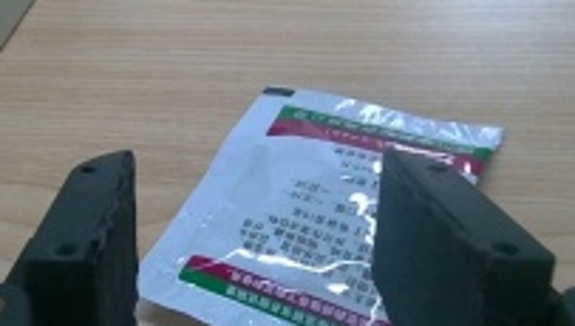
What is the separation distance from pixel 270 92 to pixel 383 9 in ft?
0.172

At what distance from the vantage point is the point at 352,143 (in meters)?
0.173

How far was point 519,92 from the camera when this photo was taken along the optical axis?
0.613 feet

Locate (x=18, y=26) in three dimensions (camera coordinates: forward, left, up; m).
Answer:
(0.240, 0.110, 0.056)

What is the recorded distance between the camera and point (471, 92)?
189 mm

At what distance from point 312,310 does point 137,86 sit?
0.105m

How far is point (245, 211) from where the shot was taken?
0.528ft

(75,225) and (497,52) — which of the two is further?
(497,52)

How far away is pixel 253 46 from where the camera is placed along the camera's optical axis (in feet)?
0.699

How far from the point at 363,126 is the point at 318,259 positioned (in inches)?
1.83

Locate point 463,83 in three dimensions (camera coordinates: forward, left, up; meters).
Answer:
(0.191, -0.051, 0.024)

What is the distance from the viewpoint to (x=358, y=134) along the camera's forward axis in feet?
0.577

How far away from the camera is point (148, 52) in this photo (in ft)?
0.717

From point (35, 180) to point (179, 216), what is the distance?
2.13 inches

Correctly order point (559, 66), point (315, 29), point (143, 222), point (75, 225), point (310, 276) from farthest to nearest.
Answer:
point (315, 29) → point (559, 66) → point (143, 222) → point (310, 276) → point (75, 225)

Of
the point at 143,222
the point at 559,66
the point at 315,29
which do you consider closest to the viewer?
the point at 143,222

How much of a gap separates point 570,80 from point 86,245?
16.1 cm

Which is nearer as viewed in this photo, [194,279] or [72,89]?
[194,279]

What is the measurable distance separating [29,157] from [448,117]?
0.426 feet

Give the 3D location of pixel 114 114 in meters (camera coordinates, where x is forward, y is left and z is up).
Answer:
(0.200, 0.058, 0.016)

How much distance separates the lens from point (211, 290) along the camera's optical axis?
14.9 cm

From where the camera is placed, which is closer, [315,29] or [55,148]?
[55,148]

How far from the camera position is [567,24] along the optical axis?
0.202m
